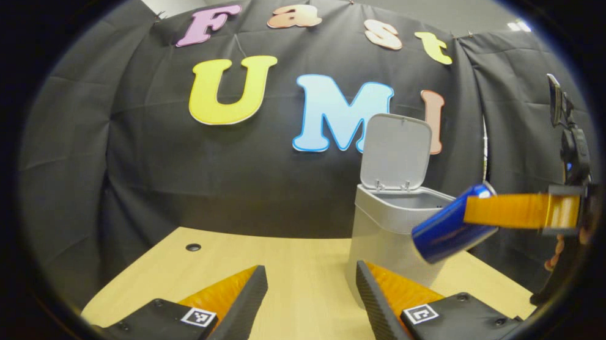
Depth comparison of pixel <149, 163> and pixel <404, 282>: the farther is pixel <149, 163>.
The camera sees pixel <232, 49> at a depth of 60.7 cm.
The straight-line distance between pixel <232, 49> and pixel <149, 163> is 62.5 cm.
